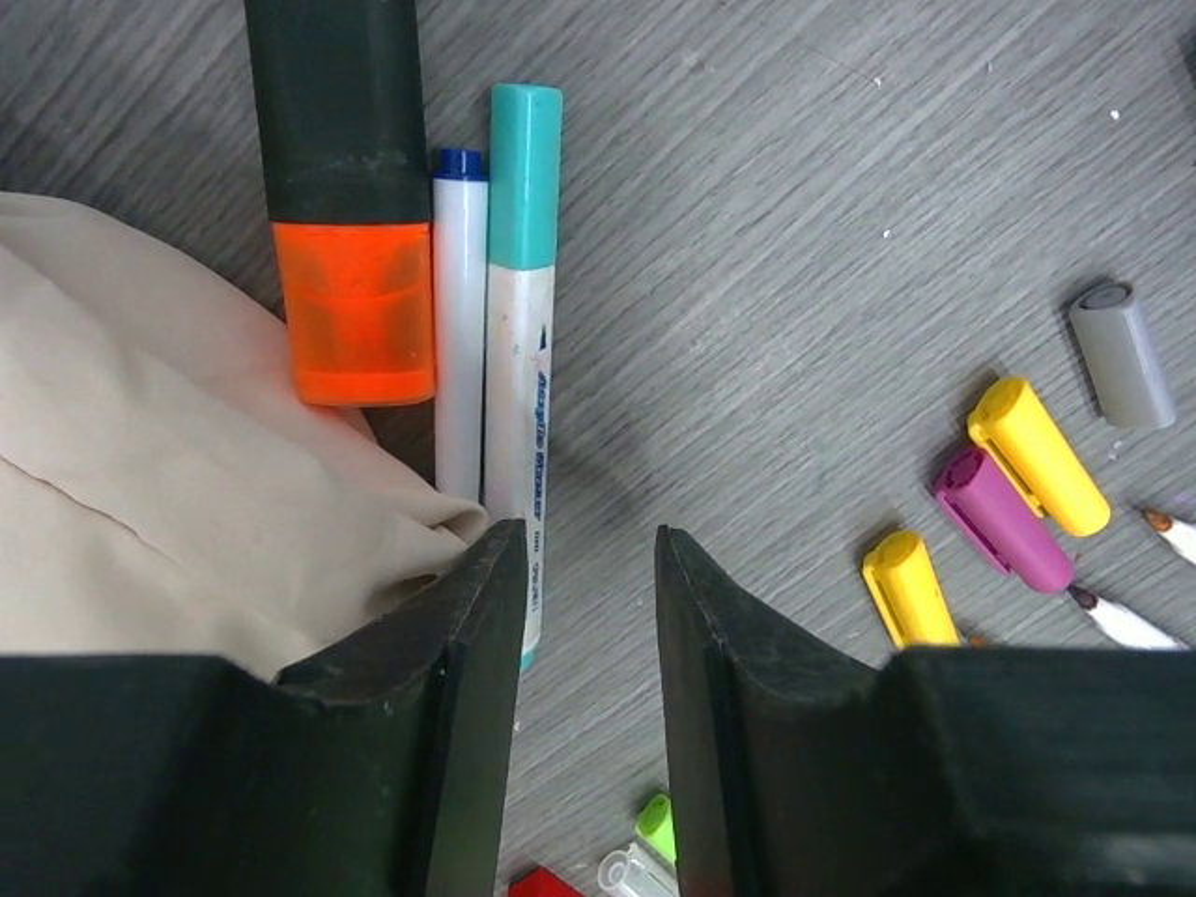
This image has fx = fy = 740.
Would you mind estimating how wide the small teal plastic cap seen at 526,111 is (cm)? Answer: 1.2
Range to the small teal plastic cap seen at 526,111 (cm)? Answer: 12.1
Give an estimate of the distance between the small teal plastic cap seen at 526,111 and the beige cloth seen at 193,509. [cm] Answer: 8.1
